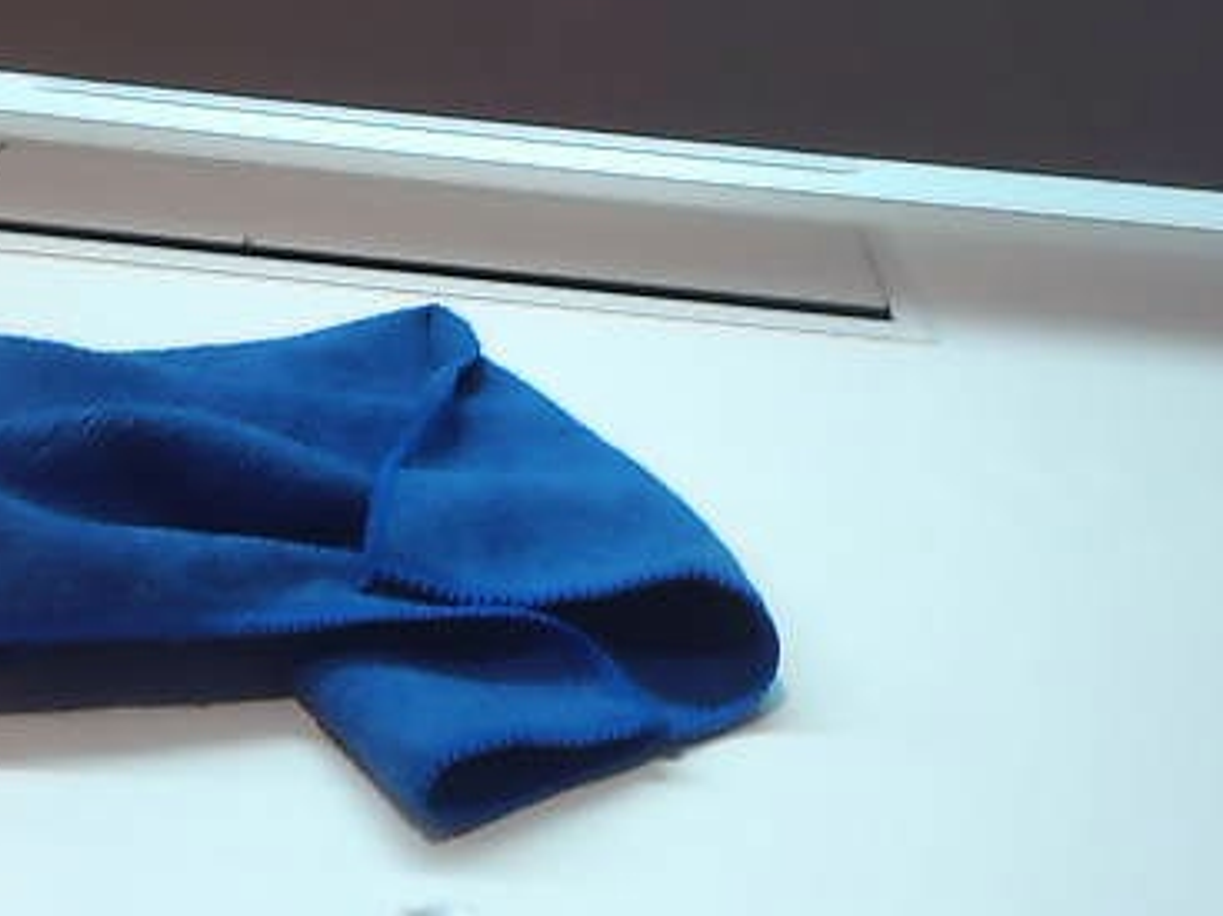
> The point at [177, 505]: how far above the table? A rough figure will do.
Its height is 30 mm.
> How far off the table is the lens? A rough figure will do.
The camera is at 232 mm.
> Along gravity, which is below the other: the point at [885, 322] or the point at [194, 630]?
The point at [885, 322] is lower.
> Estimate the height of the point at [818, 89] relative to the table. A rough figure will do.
It's 51 mm up.
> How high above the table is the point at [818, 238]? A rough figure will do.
Its height is 0 mm.
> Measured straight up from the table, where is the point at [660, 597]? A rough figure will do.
Its height is 20 mm.
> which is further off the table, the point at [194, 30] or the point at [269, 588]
It's the point at [194, 30].
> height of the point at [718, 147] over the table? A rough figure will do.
It's 20 mm up.
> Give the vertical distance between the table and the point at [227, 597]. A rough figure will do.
It's 26 mm up.
